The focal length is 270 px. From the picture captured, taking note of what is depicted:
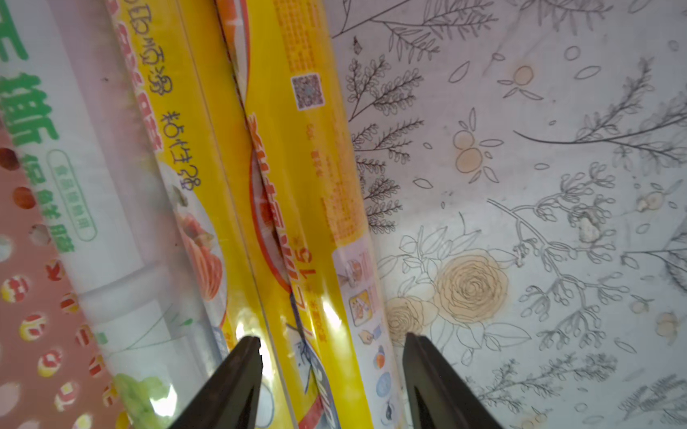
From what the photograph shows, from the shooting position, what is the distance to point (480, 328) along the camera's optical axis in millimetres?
161

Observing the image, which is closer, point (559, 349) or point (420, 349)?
point (420, 349)

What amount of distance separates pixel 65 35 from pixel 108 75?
0.049 ft

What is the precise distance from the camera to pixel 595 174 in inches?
5.52

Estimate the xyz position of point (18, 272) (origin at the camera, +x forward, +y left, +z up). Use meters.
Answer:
(0.093, 0.117, -0.019)

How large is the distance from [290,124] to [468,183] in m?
0.095

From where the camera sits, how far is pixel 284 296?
12.2cm

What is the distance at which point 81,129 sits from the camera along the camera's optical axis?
0.090 meters

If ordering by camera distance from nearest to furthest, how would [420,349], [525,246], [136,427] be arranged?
[420,349] < [136,427] < [525,246]

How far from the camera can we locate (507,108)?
13.2 centimetres

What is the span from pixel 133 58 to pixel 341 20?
8.6 cm

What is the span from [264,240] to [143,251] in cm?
4.7

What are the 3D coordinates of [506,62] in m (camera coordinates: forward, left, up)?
(0.127, -0.075, 0.066)

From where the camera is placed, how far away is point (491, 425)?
6.0 cm

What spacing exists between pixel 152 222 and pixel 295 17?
3.62 inches

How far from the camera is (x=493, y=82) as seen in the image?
0.424 ft

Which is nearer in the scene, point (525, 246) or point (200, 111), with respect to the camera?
point (200, 111)

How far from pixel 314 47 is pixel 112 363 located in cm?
14.0

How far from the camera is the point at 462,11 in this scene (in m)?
0.122

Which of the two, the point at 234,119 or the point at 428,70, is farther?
the point at 428,70

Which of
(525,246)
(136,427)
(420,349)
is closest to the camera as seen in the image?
(420,349)

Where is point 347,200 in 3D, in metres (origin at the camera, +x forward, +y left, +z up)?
(0.107, -0.001, 0.005)

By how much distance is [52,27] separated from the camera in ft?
0.273
